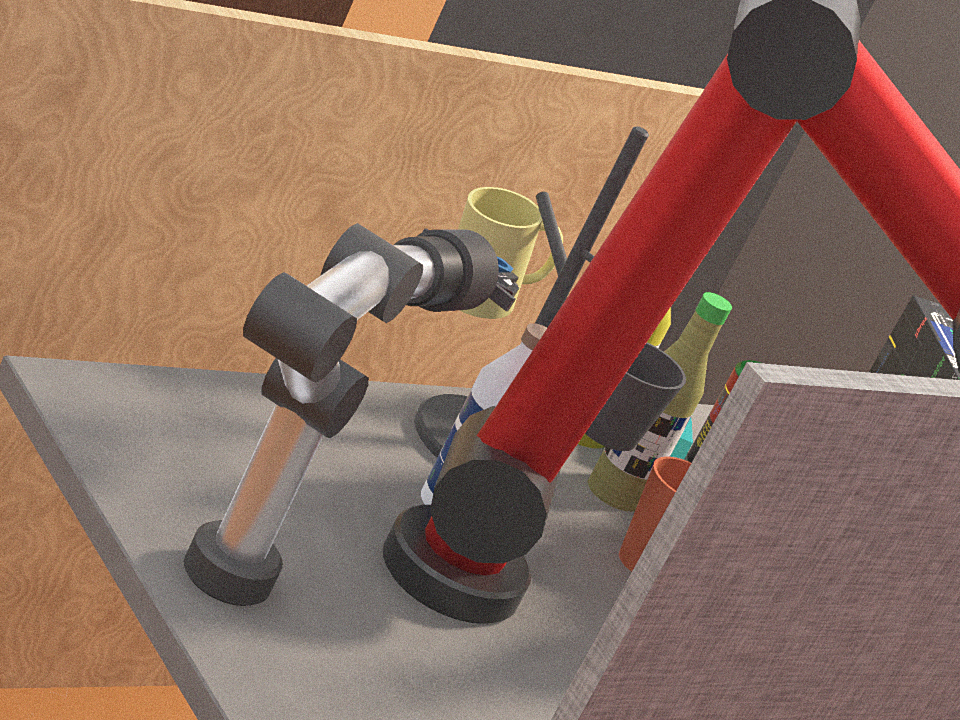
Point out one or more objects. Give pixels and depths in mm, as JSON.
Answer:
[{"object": "bottle", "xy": [636, 464], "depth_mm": 2560}]

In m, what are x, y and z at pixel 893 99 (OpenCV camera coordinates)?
(0.325, -0.205, 2.078)

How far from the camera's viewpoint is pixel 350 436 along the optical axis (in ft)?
8.147

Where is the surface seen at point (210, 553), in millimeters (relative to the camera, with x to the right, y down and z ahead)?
(-219, 158, 2150)

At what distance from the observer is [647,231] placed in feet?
7.033

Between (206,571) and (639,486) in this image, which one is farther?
(639,486)

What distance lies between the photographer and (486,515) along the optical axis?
2.249 m

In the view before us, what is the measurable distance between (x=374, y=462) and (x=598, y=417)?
8.46 inches

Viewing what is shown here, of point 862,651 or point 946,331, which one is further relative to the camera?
point 946,331

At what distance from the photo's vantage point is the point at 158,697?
3065mm

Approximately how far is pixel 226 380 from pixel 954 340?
72.6 cm

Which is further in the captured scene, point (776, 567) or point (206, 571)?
point (206, 571)

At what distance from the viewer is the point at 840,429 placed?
64.58 inches

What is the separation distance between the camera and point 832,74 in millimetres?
2046

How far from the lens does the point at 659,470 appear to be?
97.98 inches

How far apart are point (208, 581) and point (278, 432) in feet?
0.473

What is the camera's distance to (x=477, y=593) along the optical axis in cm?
227.4

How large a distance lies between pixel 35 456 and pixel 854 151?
1.065m
